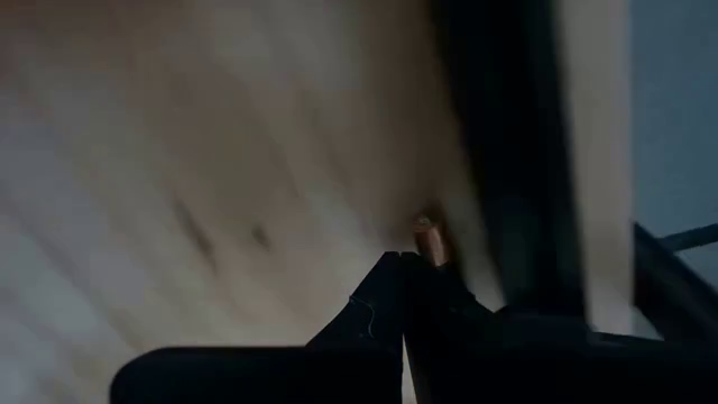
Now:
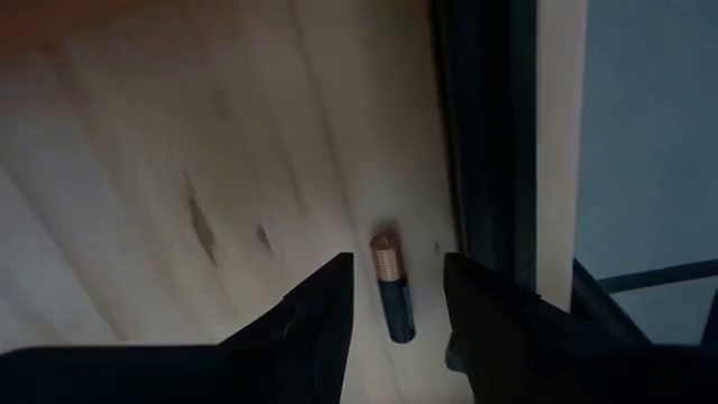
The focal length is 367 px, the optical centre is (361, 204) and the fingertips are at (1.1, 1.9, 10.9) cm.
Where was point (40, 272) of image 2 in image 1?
[52, 297]
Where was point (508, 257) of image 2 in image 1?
[546, 240]
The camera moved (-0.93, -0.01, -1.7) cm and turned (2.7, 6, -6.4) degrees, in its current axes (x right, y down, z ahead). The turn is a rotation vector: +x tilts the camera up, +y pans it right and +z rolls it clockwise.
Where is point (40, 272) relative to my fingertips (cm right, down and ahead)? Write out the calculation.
Match in image 1: (52, 297)
Lens distortion: small
With the camera's turn undone = (52, 297) rotated by (-2.7, -6, 6.4) degrees = (-36, 285)
Disparity in x = -36 − 40 = -76 px
Pixels from centre = -36 − 361 = -397 px
Depth = (focal length × move right − pixels from centre × move ahead) / disparity = (367 × (-0.93) − (-397) × (-1.7)) / (-76) = (-341.31 − 674.9) / (-76) = -1016.21 / (-76) = 13.4 cm
Right of the camera ≈ -11.9 cm
Down from the camera ≈ 2.5 cm
Offset = (right, down, depth) − fingertips = (-11.9, 2.5, 13.4) − (1.1, 1.9, 10.9) = (-13.0, 0.6, 2.5) cm
Would closing now pinch that exact spot? no
